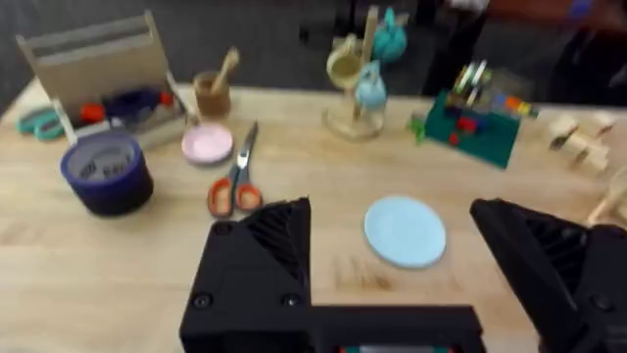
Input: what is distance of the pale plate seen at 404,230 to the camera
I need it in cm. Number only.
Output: 50.8
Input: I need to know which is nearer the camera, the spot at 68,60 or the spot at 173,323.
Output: spot at 173,323
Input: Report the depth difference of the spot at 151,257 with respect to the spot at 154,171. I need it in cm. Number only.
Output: -9.2
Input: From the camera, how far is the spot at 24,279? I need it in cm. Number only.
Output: 42.7
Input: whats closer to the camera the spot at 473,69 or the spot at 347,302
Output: spot at 347,302
